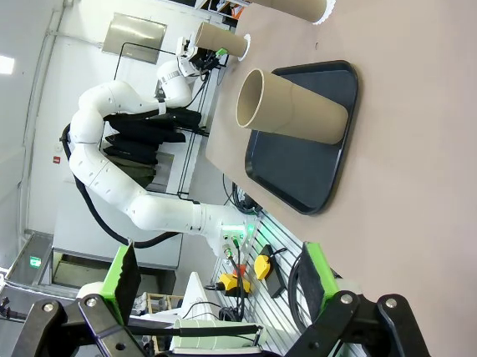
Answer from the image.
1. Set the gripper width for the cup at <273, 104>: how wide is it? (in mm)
73 mm.
